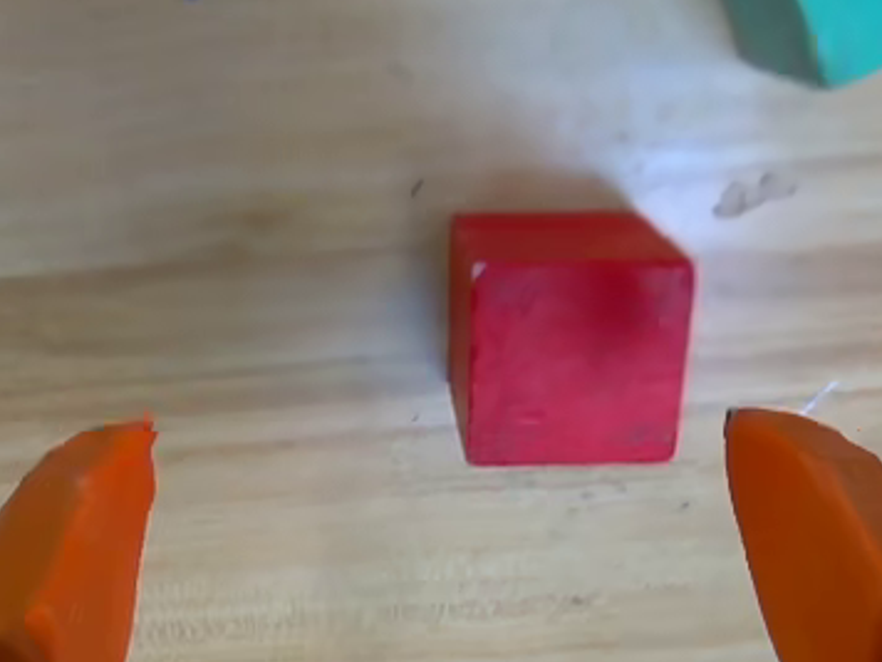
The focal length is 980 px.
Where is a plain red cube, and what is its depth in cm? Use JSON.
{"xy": [566, 303], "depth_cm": 17.2}
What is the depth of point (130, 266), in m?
0.21
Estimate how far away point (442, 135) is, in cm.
20.0
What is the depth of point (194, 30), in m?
0.19
